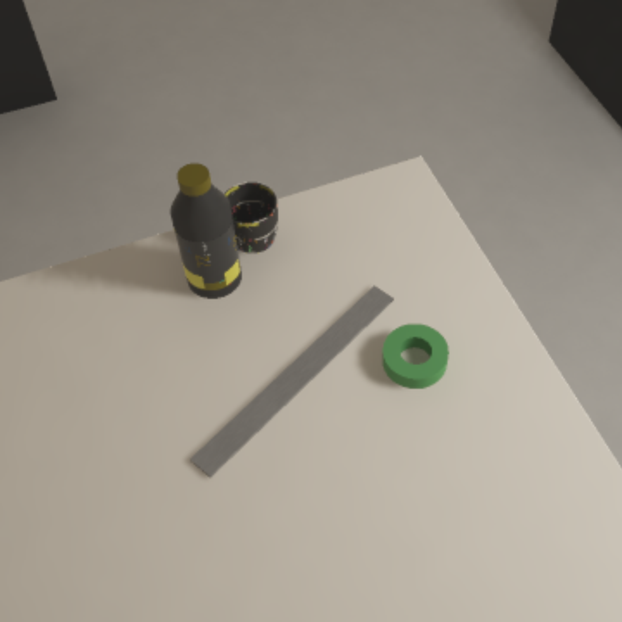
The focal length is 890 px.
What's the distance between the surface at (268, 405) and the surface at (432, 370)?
0.162 meters

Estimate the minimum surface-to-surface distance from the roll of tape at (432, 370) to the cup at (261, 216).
0.175 meters

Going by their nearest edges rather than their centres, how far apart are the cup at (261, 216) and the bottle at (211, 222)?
0.009 meters

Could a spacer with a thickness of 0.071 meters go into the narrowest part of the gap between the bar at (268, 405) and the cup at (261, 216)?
yes

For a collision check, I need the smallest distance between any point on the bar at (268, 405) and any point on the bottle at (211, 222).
0.110 meters

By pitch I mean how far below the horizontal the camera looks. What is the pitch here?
54 deg

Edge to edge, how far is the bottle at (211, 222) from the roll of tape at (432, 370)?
0.173 meters

